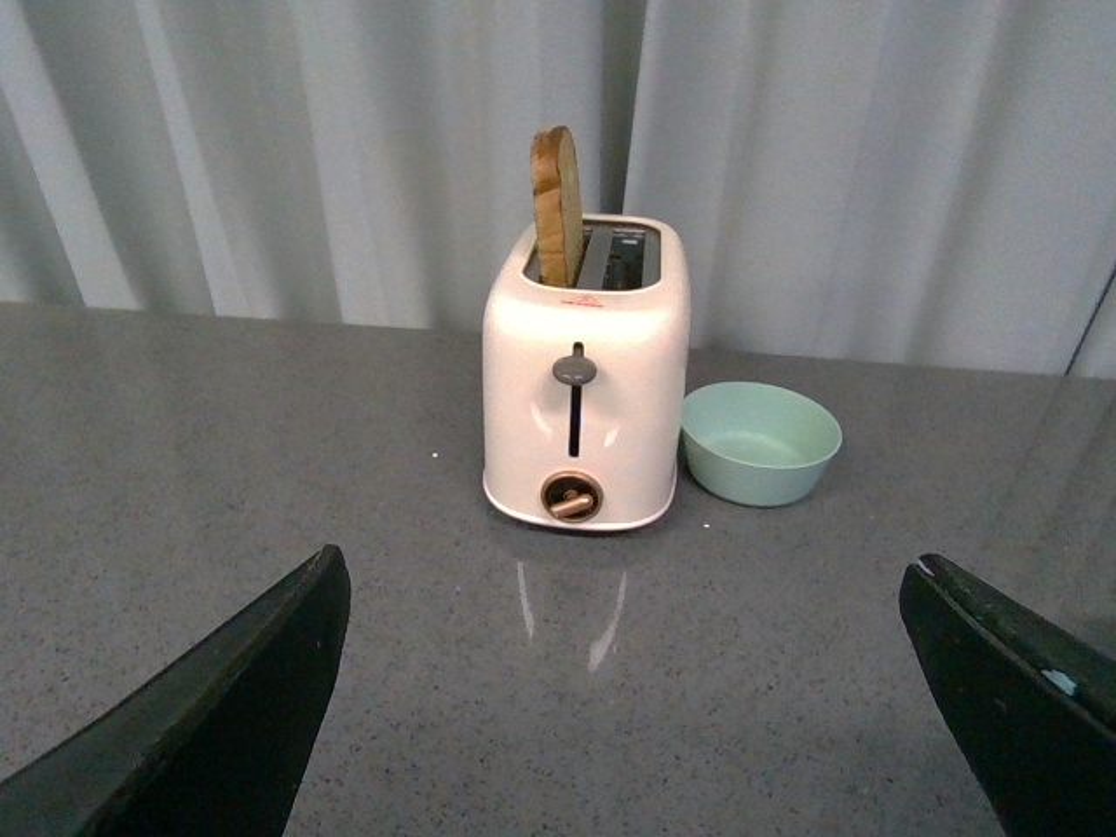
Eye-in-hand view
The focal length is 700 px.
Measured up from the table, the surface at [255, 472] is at 0 millimeters.
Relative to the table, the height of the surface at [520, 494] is 39 millimeters.
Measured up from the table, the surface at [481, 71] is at 262 millimeters.
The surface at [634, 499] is 42 millimeters above the table.
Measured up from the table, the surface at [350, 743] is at 0 millimeters.
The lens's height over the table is 310 millimeters.
